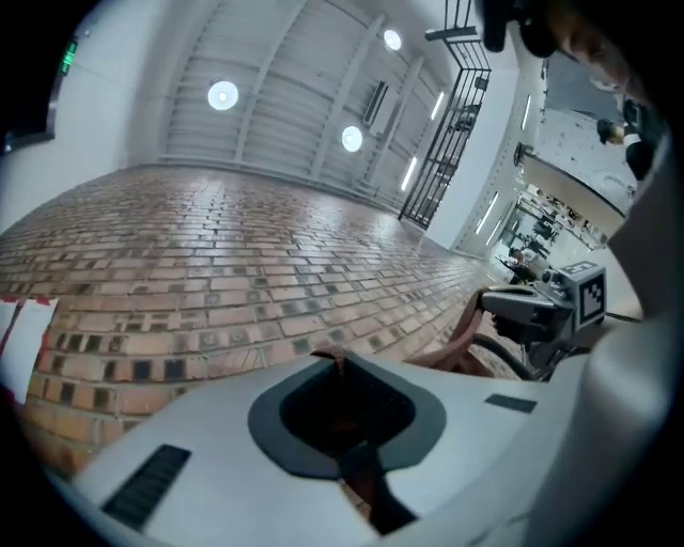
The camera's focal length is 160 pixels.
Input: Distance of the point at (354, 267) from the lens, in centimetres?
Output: roughly 79.2 cm
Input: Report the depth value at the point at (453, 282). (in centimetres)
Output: roughly 124.5 cm
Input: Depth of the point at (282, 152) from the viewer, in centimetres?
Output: roughly 318.0 cm
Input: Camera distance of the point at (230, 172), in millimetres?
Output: roughly 2129 mm
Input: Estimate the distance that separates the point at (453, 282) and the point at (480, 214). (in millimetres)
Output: roughly 3265 mm
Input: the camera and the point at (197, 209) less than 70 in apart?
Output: yep
